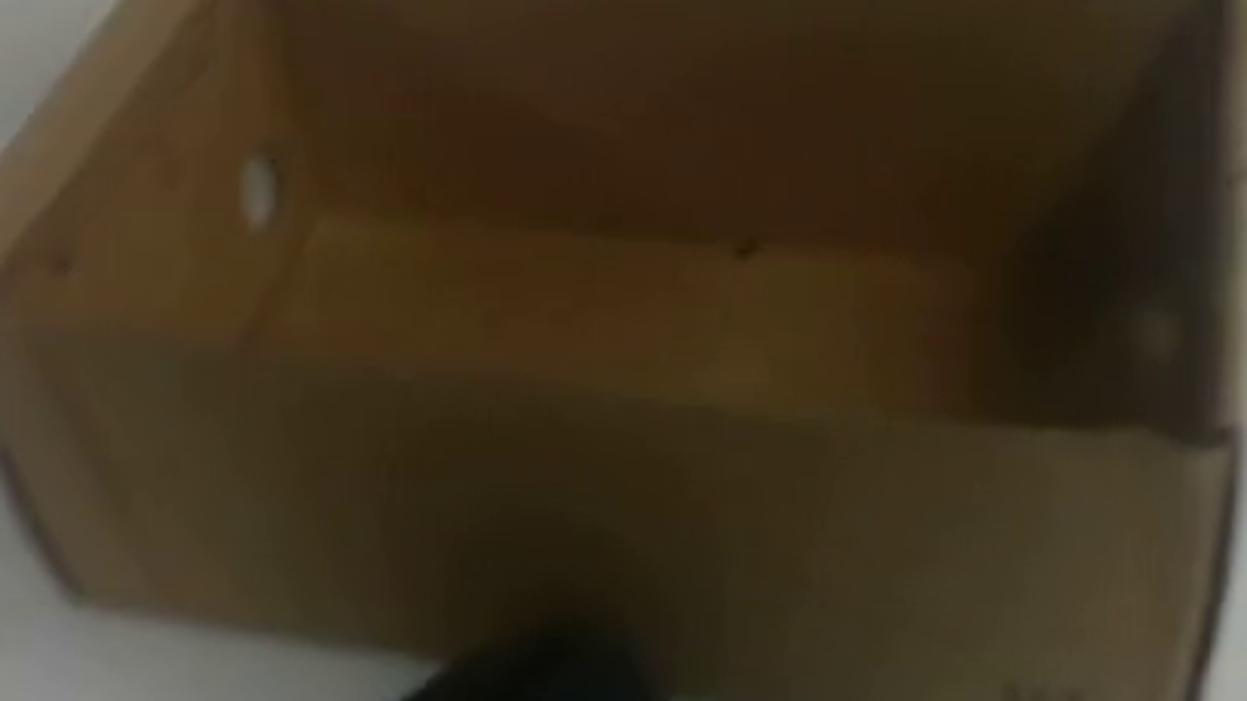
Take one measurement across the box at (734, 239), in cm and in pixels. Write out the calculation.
Physical span ≈ 33.2 cm
Opposite edges: (0, 158), (1242, 296)
Apparent span = sqrt((1242 - 0)^2 + (296 - 158)^2) = 1250 px
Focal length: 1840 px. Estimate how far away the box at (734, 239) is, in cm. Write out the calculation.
Depth = focal length * physical span / apparent span = 1840 * 33.2 / 1250 = 48.9 cm
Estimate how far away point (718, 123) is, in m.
0.626
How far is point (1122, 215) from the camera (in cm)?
58.3
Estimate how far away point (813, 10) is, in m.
0.585
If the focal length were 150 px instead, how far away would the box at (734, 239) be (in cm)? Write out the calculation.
Depth = focal length * physical span / apparent span = 150 * 33.2 / 1250 = 4.0 cm
